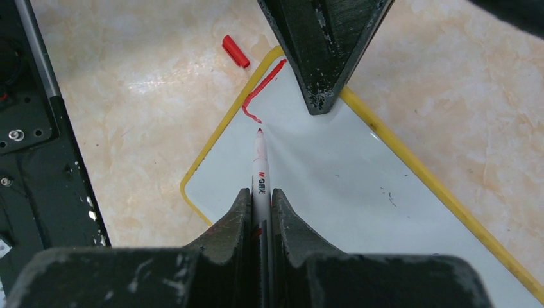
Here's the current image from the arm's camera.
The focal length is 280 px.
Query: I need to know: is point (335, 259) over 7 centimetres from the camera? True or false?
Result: False.
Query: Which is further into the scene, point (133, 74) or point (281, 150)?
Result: point (133, 74)
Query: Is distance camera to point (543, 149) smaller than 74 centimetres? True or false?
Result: True.
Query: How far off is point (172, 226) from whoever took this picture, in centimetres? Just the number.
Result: 32.4
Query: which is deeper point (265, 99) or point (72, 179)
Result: point (72, 179)
